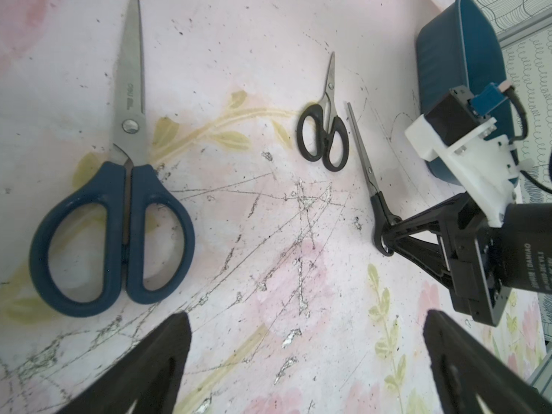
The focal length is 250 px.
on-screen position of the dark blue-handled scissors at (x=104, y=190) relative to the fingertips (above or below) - above
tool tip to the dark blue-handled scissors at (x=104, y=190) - 11.7 cm
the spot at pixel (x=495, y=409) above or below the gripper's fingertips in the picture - below
